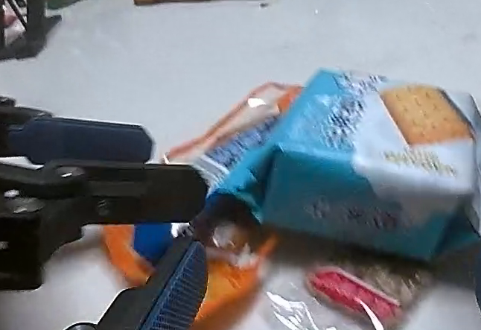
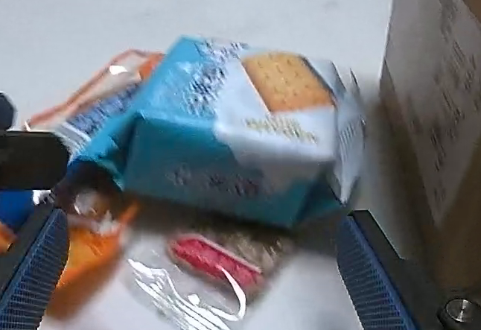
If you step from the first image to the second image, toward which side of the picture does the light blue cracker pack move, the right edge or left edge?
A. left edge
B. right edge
A
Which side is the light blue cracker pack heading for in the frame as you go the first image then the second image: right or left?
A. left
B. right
A
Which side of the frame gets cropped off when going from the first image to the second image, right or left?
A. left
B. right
A
